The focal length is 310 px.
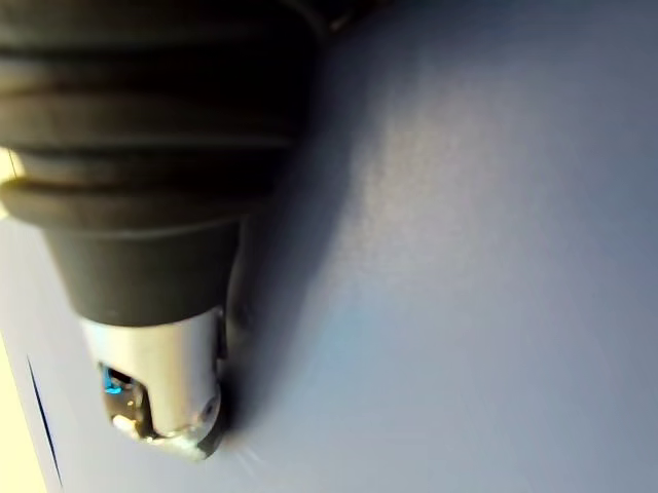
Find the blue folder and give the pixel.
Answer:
(482, 257)

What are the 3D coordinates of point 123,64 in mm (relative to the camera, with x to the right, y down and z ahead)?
(-58, -57, 91)

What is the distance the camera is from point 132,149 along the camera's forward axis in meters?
0.101

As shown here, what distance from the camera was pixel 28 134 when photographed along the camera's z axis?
0.100m

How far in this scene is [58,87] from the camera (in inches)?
3.64

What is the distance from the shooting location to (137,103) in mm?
94

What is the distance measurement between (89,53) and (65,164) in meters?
0.038

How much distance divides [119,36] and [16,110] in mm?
44

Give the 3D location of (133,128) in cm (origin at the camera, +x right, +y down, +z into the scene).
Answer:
(-5.8, -4.0, 9.6)

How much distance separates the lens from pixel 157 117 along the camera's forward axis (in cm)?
9.7

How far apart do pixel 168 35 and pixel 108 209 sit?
5.9 cm

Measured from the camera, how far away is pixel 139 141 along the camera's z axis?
99mm

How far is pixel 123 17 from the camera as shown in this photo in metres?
0.086

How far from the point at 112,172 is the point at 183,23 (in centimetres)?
5.2

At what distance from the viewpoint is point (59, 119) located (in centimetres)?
9.6
